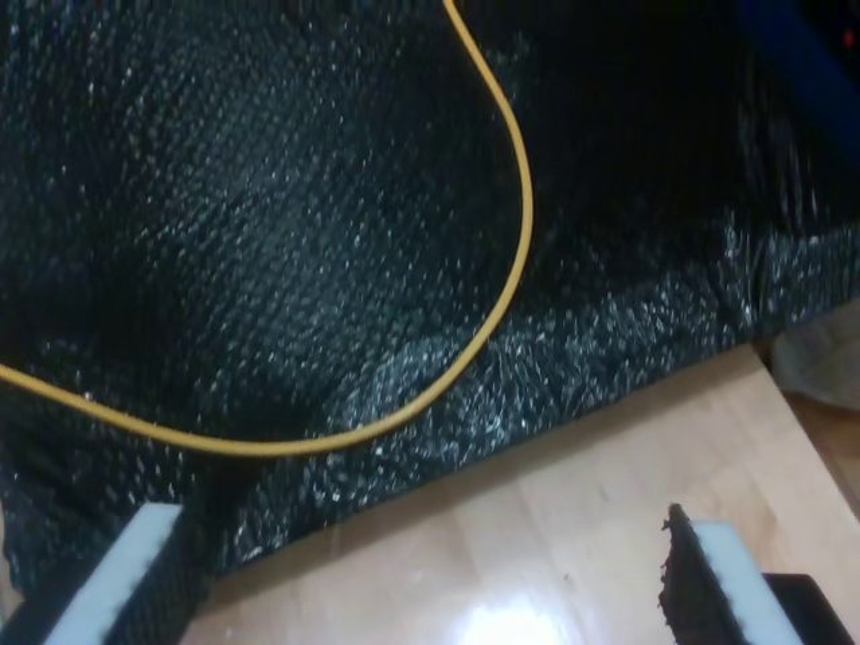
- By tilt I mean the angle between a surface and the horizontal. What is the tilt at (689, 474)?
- roughly 0 degrees
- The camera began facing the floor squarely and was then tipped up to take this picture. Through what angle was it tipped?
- roughly 24 degrees
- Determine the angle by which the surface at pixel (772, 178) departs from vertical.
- roughly 87 degrees
